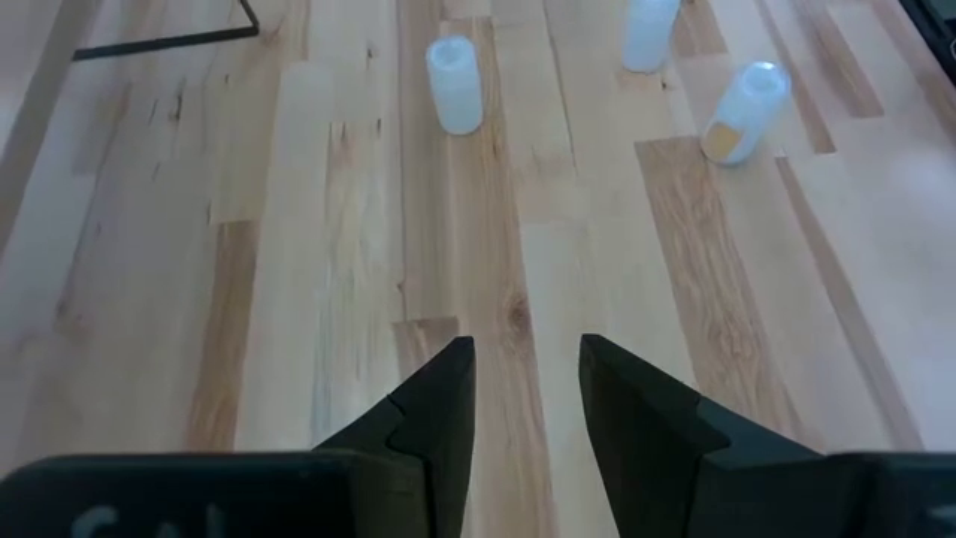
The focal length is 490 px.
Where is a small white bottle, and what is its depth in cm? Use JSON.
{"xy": [450, 57], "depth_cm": 30.3}
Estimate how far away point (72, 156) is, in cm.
36.8
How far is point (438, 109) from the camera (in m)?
0.34
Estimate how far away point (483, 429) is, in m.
0.27
